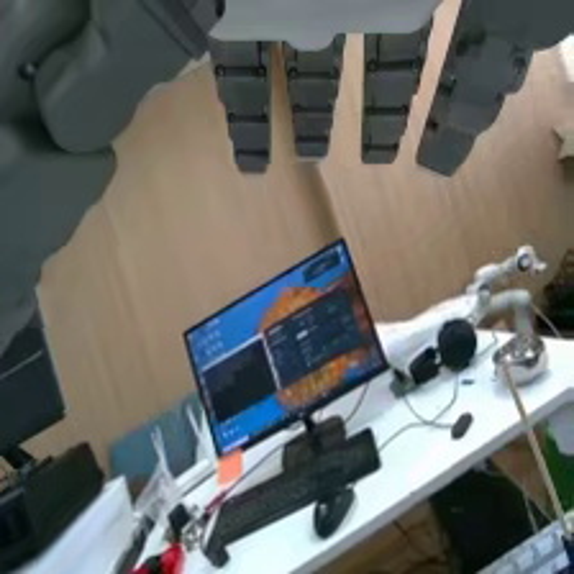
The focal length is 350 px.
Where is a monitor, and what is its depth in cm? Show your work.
Pixel: (303, 339)
Edge pixels: (204, 399), (365, 303)
Apparent span = √((365 - 204)² + (399 - 303)²) = 187 px
Physical span ≈ 53.6 cm
Depth = focal length × physical span / apparent span = 350 × 53.6 / 187 = 100.3 cm
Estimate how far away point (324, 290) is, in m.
1.065
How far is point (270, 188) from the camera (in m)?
2.824
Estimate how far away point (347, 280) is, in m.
1.059
